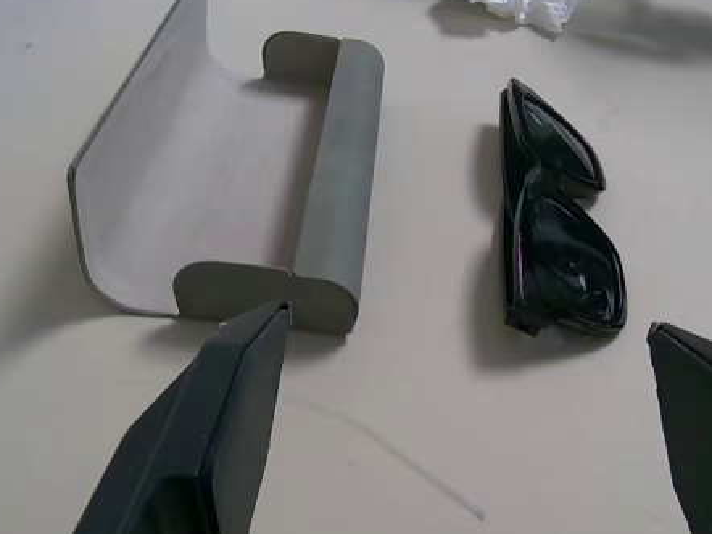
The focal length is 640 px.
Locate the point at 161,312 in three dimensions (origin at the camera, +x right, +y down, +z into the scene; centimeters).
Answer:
(-6.4, 1.6, 21.6)

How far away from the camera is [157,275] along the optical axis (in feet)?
0.743

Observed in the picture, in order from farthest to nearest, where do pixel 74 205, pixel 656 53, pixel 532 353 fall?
pixel 656 53 → pixel 532 353 → pixel 74 205

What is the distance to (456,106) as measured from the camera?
32.5 cm

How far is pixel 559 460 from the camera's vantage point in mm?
193

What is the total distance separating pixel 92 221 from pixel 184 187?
0.216ft

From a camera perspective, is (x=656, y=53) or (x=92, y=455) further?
(x=656, y=53)

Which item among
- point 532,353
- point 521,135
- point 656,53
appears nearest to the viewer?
point 532,353

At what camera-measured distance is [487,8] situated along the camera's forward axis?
15.70 inches

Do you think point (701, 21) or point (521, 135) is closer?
point (521, 135)

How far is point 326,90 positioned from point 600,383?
0.189m

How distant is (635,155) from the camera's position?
31.3 cm

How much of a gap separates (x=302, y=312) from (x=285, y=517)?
64 millimetres

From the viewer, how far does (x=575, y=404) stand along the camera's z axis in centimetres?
20.8

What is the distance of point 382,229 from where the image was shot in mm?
257

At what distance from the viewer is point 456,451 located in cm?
19.2

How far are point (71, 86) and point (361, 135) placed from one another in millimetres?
143

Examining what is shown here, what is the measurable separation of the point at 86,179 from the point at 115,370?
0.059 metres

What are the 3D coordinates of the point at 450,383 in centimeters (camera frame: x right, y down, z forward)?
(3.2, 3.9, 20.9)

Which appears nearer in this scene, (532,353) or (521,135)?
(532,353)

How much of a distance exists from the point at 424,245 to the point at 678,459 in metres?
0.159

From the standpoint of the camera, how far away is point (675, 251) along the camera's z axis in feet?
0.872

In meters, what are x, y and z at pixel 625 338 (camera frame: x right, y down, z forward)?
(0.102, 0.027, 0.231)
